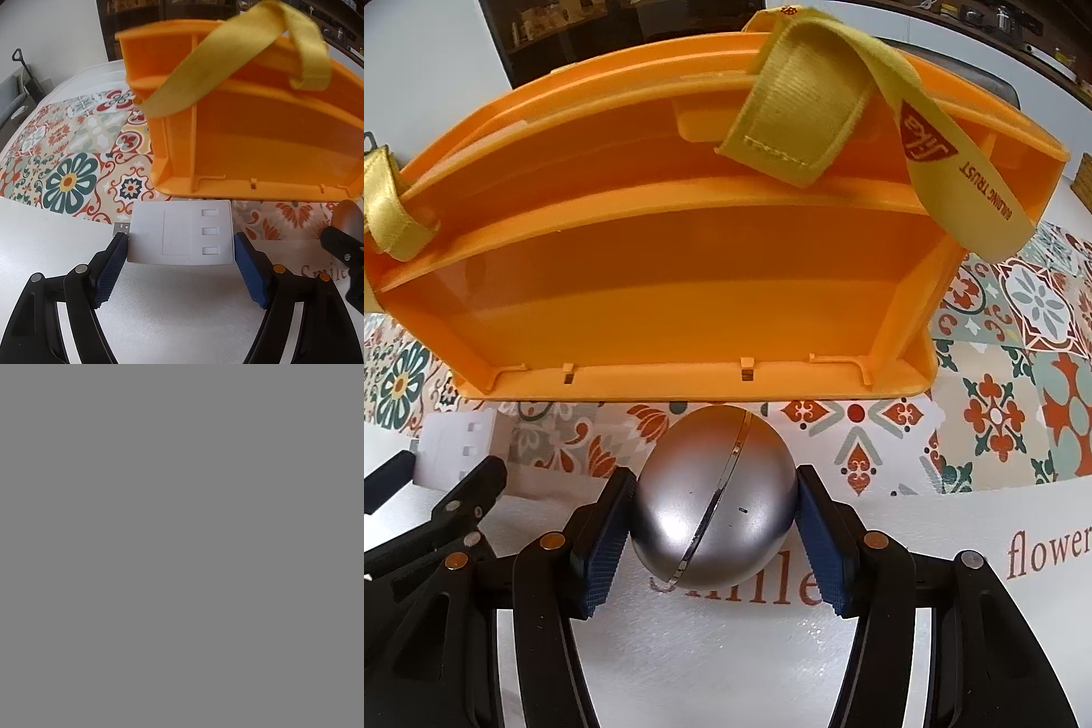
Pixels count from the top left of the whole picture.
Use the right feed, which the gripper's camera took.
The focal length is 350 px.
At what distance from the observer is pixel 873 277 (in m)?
0.113

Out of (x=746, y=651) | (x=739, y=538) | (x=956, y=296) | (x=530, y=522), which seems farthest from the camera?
(x=956, y=296)

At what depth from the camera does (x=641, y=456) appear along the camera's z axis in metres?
0.165

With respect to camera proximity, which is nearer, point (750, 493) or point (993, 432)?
point (750, 493)

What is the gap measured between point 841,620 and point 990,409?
0.465 ft

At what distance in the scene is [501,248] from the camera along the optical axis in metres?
0.097

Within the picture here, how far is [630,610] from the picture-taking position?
0.411 ft

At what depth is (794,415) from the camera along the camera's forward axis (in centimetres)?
17.0

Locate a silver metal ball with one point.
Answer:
(713, 493)

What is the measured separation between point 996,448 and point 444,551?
0.846ft

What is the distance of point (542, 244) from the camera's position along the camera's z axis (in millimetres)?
98

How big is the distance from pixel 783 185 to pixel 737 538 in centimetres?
9.3

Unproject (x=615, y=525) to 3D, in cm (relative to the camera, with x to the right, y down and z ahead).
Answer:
(-3.2, 4.5, 8.6)

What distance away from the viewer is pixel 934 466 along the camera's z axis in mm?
148

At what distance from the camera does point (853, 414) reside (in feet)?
0.548

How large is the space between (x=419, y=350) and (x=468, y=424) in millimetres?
155

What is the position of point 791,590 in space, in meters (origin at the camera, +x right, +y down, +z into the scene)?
(0.029, 0.099, 0.127)

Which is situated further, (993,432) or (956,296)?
(956,296)
